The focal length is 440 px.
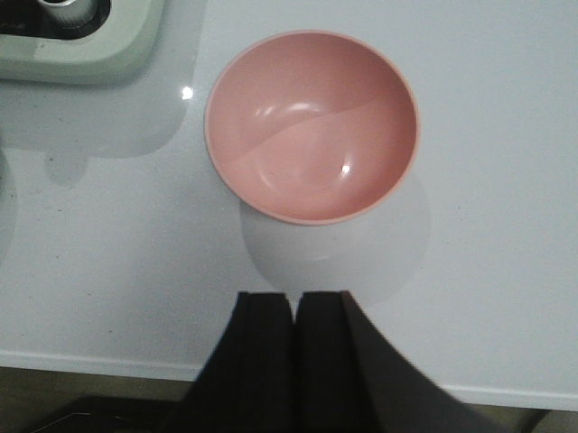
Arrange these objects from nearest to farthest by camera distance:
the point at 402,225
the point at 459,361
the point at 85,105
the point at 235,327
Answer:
the point at 235,327
the point at 459,361
the point at 402,225
the point at 85,105

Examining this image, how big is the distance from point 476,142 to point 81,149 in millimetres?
298

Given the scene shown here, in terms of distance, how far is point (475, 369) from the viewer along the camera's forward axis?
0.293 m

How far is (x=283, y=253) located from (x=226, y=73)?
12.9cm

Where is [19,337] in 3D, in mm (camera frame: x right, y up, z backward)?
(-175, -87, -295)

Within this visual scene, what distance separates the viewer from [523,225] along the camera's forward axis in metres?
0.322

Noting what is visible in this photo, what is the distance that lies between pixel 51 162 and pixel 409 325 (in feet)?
0.922

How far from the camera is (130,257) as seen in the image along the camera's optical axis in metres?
0.312

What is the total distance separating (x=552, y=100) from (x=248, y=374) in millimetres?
367

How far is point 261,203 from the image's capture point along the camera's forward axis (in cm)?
30.5

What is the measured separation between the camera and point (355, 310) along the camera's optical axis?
0.315 feet

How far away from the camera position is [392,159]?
0.958ft

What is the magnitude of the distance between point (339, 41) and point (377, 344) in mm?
248

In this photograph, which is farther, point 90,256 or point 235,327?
point 90,256

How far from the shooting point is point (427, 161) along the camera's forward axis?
33.5 cm

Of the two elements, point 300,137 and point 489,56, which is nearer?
point 300,137

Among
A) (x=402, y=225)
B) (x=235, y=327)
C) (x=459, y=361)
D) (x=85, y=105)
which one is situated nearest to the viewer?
(x=235, y=327)

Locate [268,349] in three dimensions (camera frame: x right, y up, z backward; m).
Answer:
(-0.003, -0.027, -0.085)

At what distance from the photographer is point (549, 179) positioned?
1.092ft

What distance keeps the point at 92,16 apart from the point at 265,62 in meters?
0.117

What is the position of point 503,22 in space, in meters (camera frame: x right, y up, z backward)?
(0.181, 0.154, -0.374)

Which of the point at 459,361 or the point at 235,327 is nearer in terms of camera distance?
the point at 235,327

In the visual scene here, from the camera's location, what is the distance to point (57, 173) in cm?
32.9
